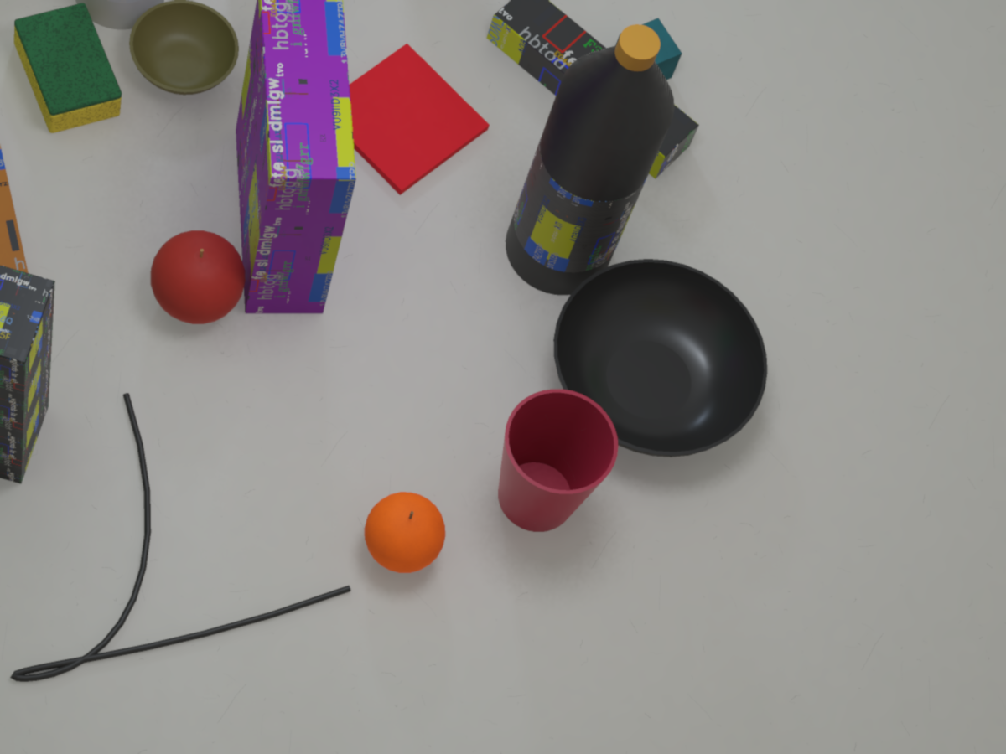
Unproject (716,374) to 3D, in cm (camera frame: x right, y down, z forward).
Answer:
(17.3, -0.2, 217.0)

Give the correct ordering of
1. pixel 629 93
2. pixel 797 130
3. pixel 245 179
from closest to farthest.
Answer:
pixel 629 93 → pixel 245 179 → pixel 797 130

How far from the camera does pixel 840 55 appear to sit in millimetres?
2342

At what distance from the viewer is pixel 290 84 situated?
1.978 metres

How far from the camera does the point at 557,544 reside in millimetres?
2090

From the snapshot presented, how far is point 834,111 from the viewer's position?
231.5cm

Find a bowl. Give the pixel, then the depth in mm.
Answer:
(662, 355), 2175 mm

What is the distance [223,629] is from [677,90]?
0.634 metres

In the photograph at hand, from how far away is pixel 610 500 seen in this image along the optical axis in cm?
211.4

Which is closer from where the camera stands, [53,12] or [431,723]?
[431,723]

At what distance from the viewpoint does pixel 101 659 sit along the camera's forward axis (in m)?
1.982

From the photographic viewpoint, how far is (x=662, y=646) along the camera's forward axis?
2067mm

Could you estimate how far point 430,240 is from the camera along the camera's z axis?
2.189 meters

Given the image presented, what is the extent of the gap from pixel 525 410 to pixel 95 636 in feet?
1.192

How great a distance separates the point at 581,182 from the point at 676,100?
290 millimetres

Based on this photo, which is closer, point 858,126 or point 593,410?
point 593,410

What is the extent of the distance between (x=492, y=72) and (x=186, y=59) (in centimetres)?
25.8

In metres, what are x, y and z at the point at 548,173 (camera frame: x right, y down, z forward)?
(0.035, -0.156, 2.054)
